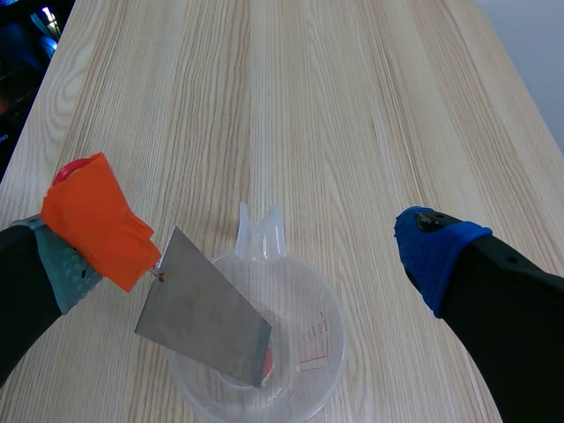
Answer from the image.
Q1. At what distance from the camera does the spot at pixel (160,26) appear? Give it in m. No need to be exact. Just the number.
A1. 0.40

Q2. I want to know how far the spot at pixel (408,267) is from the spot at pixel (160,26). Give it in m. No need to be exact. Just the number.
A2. 0.41

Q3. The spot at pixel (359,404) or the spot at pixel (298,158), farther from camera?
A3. spot at pixel (298,158)

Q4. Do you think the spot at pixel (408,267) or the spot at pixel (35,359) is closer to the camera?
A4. spot at pixel (408,267)

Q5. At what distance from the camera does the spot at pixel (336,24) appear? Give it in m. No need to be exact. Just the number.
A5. 0.47

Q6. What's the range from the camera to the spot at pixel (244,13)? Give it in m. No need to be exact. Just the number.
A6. 0.44

